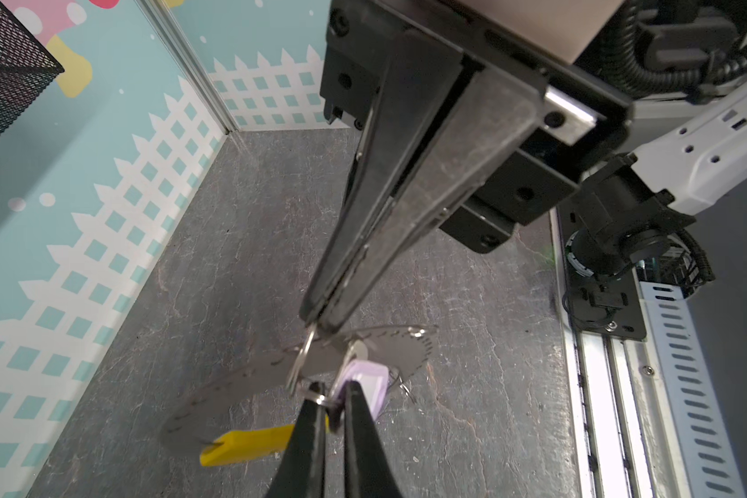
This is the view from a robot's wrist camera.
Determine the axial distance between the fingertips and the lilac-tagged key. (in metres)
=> 0.006
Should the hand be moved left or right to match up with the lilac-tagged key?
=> right
